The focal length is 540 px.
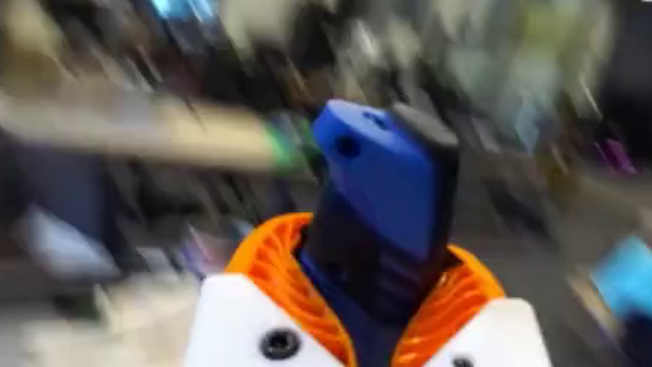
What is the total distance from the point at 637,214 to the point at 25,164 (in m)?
5.18

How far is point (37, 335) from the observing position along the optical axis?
738 millimetres

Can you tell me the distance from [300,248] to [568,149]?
5780 millimetres

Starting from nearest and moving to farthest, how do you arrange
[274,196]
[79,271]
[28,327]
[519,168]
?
[28,327] < [79,271] < [274,196] < [519,168]

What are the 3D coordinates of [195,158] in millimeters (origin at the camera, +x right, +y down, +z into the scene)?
(-545, -105, 2338)

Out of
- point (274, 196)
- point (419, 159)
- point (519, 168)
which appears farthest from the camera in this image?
point (519, 168)

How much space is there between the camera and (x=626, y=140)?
499.3cm

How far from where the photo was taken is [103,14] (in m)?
4.92

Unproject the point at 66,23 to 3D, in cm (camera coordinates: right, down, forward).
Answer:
(-222.0, -137.6, 489.2)

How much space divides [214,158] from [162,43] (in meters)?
3.12

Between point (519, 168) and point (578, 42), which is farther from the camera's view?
point (519, 168)

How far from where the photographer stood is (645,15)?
15.460ft

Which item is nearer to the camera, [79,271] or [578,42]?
[79,271]

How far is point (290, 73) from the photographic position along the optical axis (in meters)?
5.27

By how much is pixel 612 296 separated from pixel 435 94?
3.96m

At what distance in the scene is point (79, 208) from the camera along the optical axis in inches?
54.73

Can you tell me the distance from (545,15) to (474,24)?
0.71 m

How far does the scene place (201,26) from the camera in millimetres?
5105

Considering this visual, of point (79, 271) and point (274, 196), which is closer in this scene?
point (79, 271)

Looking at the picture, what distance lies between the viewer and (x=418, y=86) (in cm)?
563.6

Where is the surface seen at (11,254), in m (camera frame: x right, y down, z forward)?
(-0.603, 0.138, 1.090)

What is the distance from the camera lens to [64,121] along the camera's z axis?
7.493 ft

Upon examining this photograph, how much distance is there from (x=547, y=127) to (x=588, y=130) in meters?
0.40
